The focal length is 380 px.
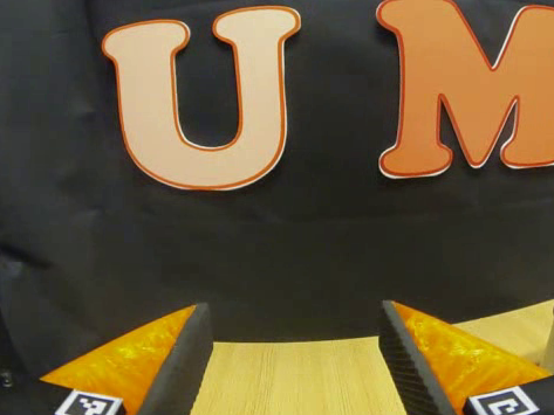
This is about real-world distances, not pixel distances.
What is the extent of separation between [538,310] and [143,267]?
794 millimetres

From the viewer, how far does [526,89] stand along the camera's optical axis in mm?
510

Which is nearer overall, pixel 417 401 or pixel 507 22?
pixel 417 401

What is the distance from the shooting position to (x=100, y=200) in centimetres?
60.2

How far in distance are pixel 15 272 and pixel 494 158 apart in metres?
0.82

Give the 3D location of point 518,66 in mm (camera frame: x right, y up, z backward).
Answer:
(414, 255, -498)

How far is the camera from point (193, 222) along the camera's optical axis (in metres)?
0.61

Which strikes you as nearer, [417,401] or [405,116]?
[417,401]

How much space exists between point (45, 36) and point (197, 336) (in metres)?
0.62

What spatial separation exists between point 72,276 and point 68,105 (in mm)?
329

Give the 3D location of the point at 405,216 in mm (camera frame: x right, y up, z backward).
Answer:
(208, -22, -586)

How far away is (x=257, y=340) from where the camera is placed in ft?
2.20

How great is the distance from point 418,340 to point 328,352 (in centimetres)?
59.4

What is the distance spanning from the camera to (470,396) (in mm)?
75

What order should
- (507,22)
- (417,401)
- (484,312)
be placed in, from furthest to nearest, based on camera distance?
1. (484,312)
2. (507,22)
3. (417,401)

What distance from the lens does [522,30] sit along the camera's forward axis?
47.6cm

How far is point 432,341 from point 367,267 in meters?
0.51

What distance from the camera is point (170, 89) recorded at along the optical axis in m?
0.55

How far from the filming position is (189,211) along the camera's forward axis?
0.61 m

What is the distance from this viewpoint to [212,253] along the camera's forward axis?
0.62 meters

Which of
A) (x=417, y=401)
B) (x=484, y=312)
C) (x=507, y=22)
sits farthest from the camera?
(x=484, y=312)

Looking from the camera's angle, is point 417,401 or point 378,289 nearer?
point 417,401

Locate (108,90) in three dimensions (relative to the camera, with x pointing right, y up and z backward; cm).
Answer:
(-29.2, 21.5, -56.5)
